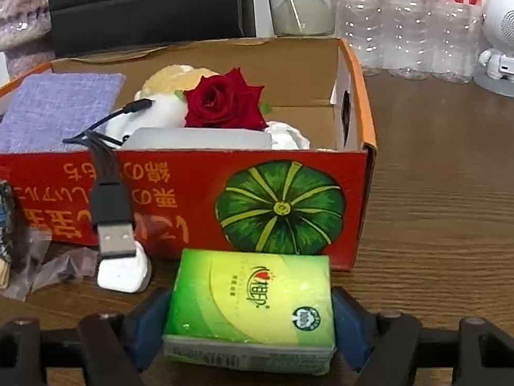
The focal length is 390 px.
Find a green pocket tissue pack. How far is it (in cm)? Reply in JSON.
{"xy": [248, 308], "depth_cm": 13.3}
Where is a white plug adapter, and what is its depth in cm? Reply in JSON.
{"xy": [123, 271], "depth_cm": 19.3}
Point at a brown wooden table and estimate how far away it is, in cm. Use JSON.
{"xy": [509, 203], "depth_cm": 23.1}
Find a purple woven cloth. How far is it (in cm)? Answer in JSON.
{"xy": [60, 112], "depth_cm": 27.8}
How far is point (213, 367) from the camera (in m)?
0.16
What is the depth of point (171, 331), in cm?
12.9
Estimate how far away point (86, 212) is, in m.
0.20
